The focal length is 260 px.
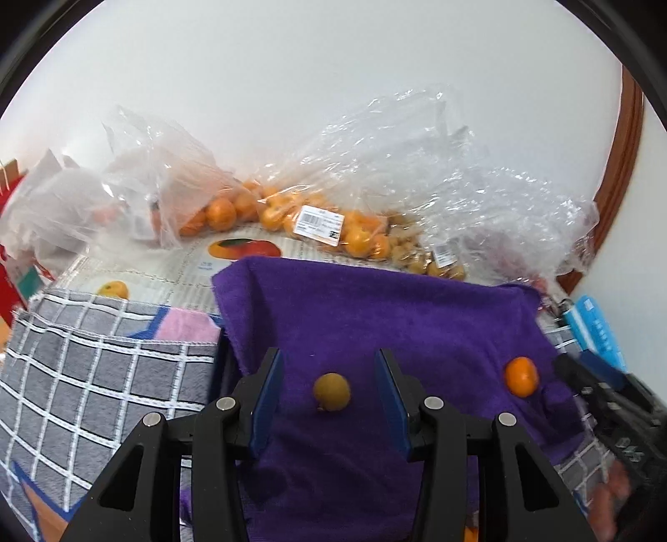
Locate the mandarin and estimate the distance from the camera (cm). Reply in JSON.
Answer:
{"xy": [520, 375], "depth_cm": 17.7}

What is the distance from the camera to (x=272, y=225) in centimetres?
30.3

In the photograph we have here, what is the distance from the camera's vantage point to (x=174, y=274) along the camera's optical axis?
0.734ft

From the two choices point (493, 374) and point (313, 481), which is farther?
point (493, 374)

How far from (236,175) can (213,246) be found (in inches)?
5.28

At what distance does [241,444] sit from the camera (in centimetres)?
6.2

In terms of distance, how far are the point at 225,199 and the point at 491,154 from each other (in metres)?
0.410

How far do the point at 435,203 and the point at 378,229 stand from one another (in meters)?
0.084

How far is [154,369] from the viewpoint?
0.151 m

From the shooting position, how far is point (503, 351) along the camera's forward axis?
0.222m

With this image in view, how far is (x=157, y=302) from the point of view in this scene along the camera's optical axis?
7.68 inches

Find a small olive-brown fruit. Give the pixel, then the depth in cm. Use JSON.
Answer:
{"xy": [331, 391], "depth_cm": 15.2}

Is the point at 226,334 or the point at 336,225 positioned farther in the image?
the point at 336,225

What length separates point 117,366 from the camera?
0.465 feet

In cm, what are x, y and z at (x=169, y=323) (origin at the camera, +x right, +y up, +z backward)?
(-13.3, -2.8, -18.3)

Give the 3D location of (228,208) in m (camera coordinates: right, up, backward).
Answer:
(-0.123, 0.100, -0.287)

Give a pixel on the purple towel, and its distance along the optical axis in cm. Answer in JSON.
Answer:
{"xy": [375, 317], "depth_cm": 23.3}

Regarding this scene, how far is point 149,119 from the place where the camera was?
0.444 ft

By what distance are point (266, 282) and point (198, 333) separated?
0.071m

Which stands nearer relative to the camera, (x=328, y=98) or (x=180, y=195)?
(x=180, y=195)
